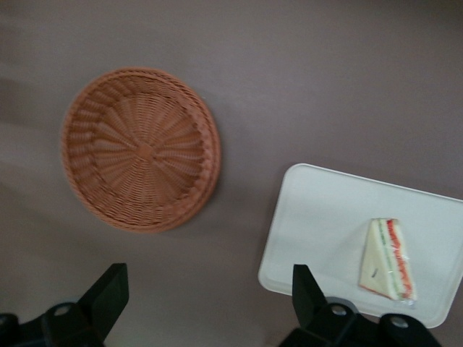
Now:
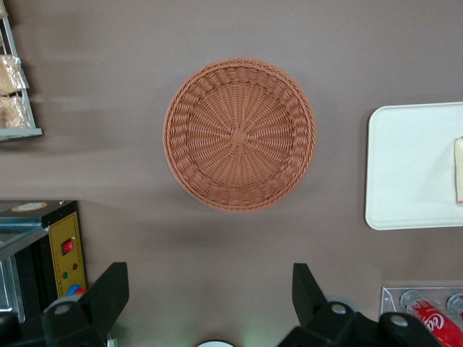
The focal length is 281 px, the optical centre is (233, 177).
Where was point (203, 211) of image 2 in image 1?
[95, 217]
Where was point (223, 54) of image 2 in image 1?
[152, 62]
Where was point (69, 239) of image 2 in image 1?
out of view
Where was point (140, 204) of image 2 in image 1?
[32, 191]
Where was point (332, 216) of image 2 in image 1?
[226, 261]
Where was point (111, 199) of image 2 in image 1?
[4, 176]
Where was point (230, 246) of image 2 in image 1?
[114, 261]
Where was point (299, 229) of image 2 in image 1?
[189, 265]
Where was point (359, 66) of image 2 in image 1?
[289, 115]
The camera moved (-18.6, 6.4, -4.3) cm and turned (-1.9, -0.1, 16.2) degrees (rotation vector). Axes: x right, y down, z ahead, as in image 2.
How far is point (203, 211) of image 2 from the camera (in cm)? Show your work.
Same point in image 1: (95, 217)
Lens distortion: small
Corrected for the turn = (95, 217) rotated by (1.9, 0.1, -16.2) degrees = (112, 244)
Shift in x = 112 − 203 = -91 px
Pixels from centre = 112 − 233 = -121 px
Depth = (focal length × move right − pixels from centre × move ahead) ÷ shift = (281 × (-18.6) − (-121) × (-4.3)) ÷ (-91) = (-5226.6 − 520.3) ÷ (-91) = -5746.9 ÷ (-91) = 63.2 cm
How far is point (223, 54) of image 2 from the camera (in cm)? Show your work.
Same point in image 1: (152, 62)
Lens distortion: small
Corrected for the turn = (152, 62) rotated by (1.9, 0.1, -16.2) degrees = (121, 79)
Shift in x = 121 − 223 = -102 px
Pixels from centre = 121 − 233 = -112 px
Depth = (focal length × move right − pixels from centre × move ahead) ÷ shift = (281 × (-18.6) − (-112) × (-4.3)) ÷ (-102) = (-5226.6 − 481.6) ÷ (-102) = -5708.2 ÷ (-102) = 56.0 cm
